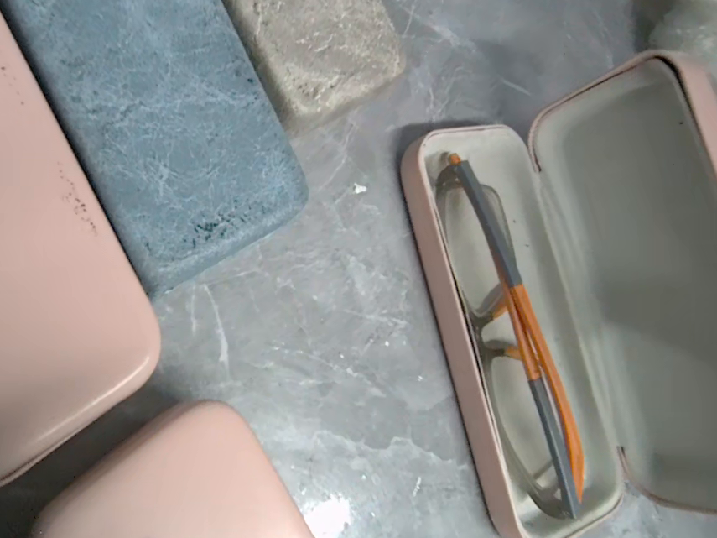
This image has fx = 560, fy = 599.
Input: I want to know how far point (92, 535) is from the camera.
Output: 5.1 in.
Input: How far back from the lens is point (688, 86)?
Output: 9.2 in.
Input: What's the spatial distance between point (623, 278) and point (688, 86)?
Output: 3.0 in.
